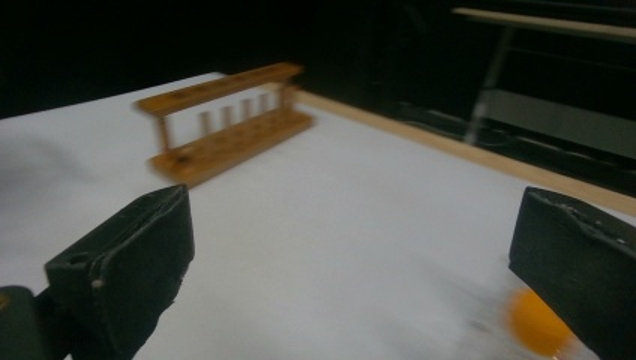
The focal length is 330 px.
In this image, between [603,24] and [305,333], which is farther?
[603,24]

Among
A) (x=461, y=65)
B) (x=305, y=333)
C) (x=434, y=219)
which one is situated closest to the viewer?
(x=305, y=333)

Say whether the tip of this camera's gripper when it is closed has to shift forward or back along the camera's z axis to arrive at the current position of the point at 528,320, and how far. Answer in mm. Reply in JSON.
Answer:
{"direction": "forward", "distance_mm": 79}

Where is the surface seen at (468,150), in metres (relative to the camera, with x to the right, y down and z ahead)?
(0.245, -0.047, 0.526)

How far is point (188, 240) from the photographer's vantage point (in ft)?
0.27

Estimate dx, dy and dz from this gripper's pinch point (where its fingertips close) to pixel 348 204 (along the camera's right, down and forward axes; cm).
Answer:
(2.5, 2.1, 24.3)

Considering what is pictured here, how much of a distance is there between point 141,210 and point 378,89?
182.7 centimetres

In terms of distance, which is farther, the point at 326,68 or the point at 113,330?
the point at 326,68

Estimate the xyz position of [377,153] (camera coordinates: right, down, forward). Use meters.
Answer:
(0.083, -0.036, 0.455)

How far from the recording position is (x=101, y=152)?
0.41 m

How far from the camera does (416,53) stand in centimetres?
191.6

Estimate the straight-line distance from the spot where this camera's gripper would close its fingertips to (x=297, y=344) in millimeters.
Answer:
153

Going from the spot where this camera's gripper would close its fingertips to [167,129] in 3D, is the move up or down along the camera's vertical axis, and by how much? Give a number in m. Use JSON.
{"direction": "up", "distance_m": 0.061}

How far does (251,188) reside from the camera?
367 mm

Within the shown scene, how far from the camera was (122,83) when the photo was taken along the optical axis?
0.90 m

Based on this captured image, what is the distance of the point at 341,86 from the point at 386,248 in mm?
1481

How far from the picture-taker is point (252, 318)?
0.23 m

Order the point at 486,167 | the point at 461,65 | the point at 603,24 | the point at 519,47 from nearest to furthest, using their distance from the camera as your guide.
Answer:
1. the point at 486,167
2. the point at 603,24
3. the point at 519,47
4. the point at 461,65

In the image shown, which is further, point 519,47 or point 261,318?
point 519,47

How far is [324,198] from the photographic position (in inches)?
14.20

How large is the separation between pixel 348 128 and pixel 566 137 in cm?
148.0

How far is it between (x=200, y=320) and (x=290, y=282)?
71 millimetres

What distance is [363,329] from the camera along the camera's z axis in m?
0.23

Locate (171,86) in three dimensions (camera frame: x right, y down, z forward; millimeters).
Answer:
(-281, -180, 627)

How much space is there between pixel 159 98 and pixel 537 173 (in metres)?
0.52

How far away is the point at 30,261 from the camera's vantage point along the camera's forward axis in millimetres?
262

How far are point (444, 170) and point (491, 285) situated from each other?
0.19m
